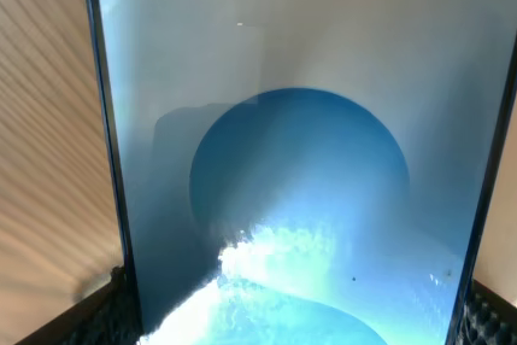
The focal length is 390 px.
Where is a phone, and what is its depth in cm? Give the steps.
Location: (309, 65)
Edge pixels: (110, 162), (497, 162)
Size in pixels = 497 - 110 = 387 px
Physical size ≈ 7.6 cm
Distance from the camera = focal length * physical size / size in pixels = 390 * 7.6 / 387 = 7.7 cm
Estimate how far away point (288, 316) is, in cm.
8.9
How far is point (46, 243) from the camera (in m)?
0.200
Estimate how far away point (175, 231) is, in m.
0.082
